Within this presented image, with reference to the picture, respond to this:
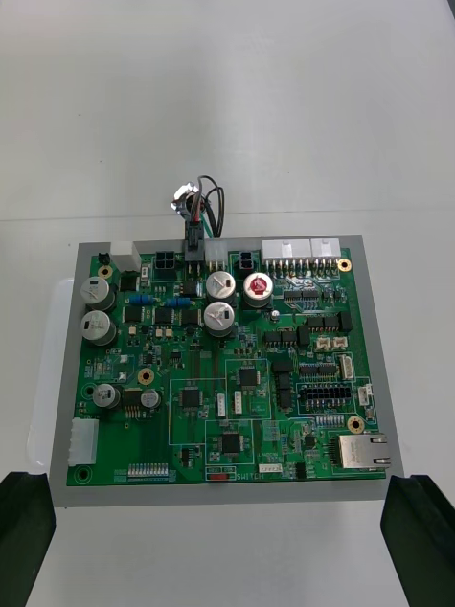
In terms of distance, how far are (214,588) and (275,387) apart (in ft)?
0.66

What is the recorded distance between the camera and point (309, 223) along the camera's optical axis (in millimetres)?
428

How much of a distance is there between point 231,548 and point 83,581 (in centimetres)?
12.4

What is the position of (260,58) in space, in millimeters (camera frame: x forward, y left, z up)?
(543, -47, 356)

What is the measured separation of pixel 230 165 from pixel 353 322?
0.30 m

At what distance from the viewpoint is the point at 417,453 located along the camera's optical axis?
0.33 m

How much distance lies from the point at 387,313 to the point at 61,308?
308mm

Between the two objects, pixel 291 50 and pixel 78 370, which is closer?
pixel 78 370

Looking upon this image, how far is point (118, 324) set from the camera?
0.774 feet

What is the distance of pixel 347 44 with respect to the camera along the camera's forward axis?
55.5 cm

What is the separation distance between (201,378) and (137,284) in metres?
0.07

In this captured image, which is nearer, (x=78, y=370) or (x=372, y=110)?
(x=78, y=370)

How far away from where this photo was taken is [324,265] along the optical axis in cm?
24.5

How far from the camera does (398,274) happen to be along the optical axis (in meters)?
0.40

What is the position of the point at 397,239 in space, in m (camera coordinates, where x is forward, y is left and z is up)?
(0.418, -0.188, 0.071)

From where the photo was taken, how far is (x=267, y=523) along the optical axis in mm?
319

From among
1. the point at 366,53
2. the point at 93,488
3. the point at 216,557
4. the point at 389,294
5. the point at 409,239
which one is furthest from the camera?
the point at 366,53

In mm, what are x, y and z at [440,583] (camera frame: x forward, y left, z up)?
(75, -43, -56)

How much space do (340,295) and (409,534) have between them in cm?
16.7

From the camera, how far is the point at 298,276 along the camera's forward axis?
245 millimetres

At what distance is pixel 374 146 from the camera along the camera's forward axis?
475mm

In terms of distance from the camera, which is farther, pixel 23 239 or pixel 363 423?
pixel 23 239

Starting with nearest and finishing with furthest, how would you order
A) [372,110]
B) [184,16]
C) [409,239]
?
[409,239], [372,110], [184,16]
